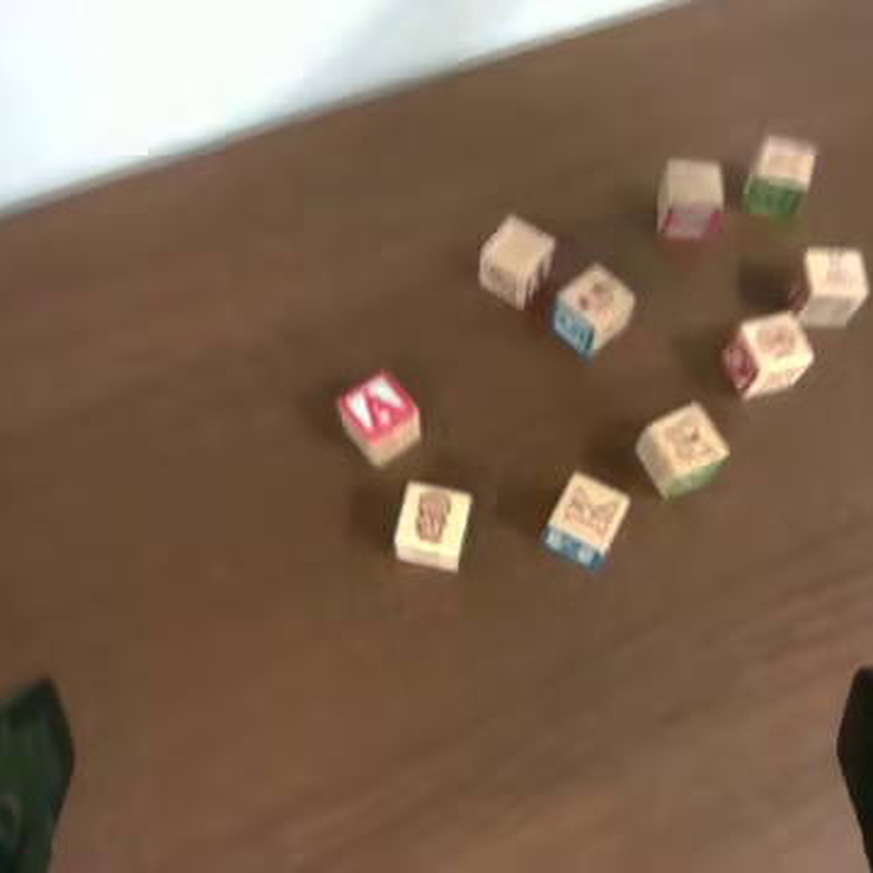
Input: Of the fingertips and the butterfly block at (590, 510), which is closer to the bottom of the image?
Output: the fingertips
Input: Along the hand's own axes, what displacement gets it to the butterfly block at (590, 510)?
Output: 0.062 m to the right; 0.123 m down; 0.251 m forward
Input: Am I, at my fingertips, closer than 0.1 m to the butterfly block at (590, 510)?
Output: no
